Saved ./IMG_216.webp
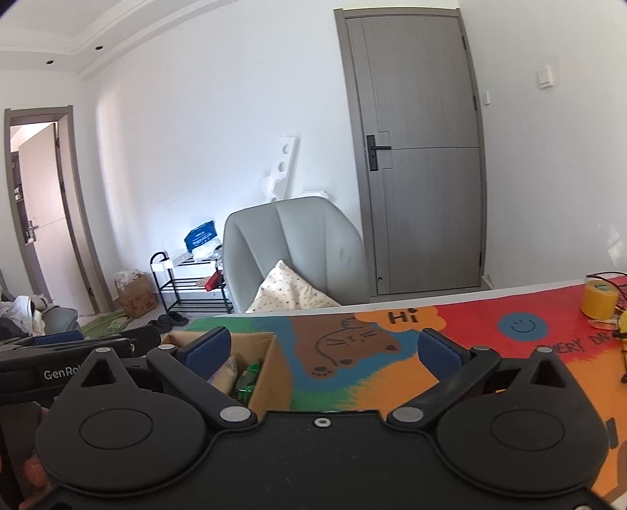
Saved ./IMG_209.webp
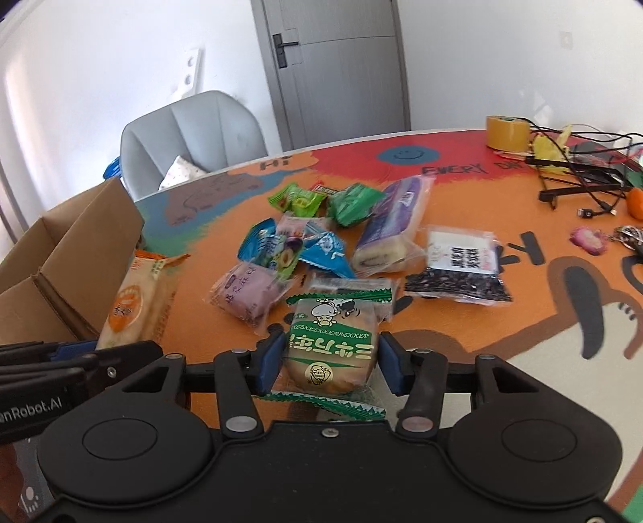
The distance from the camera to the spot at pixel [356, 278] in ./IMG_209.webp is 0.2 m.
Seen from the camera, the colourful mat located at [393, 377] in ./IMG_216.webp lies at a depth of 0.4 m.
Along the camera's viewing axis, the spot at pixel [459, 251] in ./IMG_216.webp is 1.9 m out.
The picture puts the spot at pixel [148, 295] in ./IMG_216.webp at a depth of 2.3 m.
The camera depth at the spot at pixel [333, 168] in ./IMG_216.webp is 1.8 m.
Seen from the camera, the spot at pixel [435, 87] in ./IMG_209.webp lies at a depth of 1.3 m.
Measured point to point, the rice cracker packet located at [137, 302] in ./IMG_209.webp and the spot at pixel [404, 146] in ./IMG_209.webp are 0.4 m apart.
